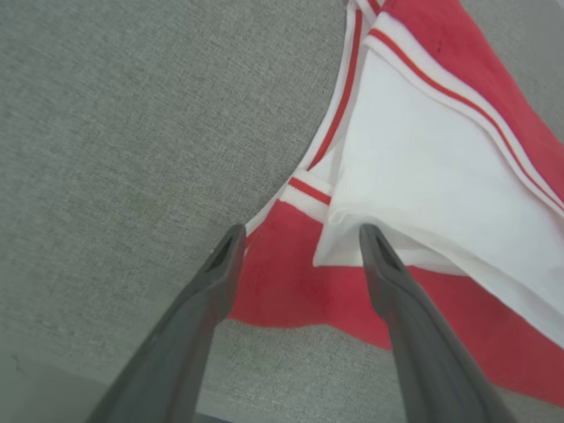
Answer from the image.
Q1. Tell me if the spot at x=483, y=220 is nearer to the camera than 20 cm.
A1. yes

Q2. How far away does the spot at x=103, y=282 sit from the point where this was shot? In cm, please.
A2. 11.1 cm

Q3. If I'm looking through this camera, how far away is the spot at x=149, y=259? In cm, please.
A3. 11.4 cm

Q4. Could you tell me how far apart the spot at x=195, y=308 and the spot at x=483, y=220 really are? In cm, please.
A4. 13.0 cm

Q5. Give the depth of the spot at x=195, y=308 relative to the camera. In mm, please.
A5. 72 mm

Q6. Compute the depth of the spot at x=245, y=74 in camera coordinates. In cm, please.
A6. 12.1 cm

